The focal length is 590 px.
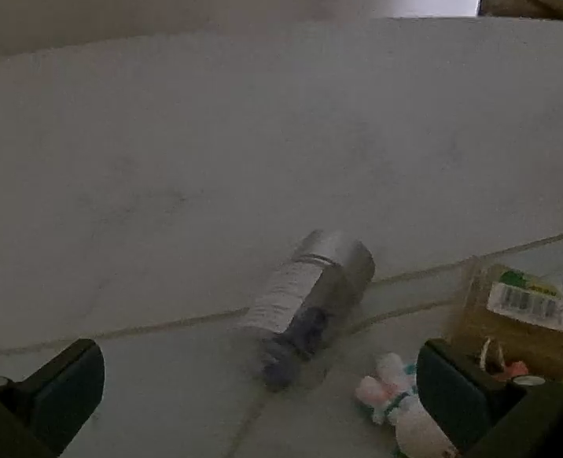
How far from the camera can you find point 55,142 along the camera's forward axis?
1.240ft

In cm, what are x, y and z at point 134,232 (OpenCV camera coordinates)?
(-8.2, 0.2, 32.2)

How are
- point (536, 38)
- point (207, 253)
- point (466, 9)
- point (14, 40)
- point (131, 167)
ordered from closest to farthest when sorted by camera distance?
point (207, 253) → point (131, 167) → point (536, 38) → point (14, 40) → point (466, 9)

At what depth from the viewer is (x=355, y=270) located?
266 millimetres

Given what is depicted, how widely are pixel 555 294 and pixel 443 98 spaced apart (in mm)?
235

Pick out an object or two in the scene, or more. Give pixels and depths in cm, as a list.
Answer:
- silver capped bottle [310,304]: 24.9 cm
- white table [110,171]: 35.9 cm

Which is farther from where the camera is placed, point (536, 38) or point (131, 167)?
point (536, 38)

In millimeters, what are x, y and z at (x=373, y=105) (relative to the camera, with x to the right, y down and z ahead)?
(69, -91, 427)

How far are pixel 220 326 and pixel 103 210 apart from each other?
4.28 inches

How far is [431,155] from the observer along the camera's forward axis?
0.39 metres

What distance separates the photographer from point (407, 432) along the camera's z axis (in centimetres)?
22.8

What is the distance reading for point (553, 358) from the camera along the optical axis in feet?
0.77

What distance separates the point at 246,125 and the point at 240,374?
19.5 centimetres

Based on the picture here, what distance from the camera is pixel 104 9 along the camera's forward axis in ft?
3.53

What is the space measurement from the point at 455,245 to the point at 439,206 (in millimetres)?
33

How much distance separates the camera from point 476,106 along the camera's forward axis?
433 millimetres

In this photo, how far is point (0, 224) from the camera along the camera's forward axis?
1.051 feet

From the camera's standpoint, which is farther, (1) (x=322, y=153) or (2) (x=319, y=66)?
(2) (x=319, y=66)
